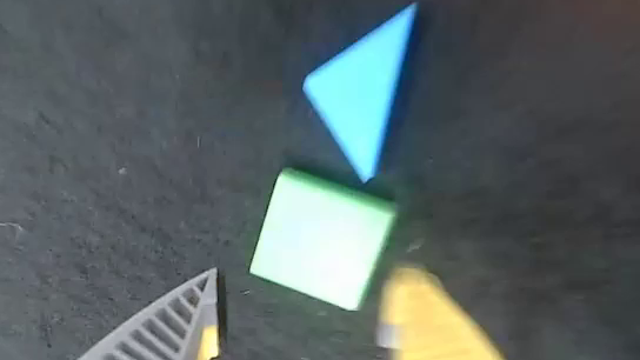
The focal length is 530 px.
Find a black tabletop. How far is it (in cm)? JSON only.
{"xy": [64, 106], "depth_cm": 20.2}
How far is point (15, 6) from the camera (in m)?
0.196
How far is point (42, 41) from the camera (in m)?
0.196
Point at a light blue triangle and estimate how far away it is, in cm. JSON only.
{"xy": [368, 90], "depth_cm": 14.7}
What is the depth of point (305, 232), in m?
0.171
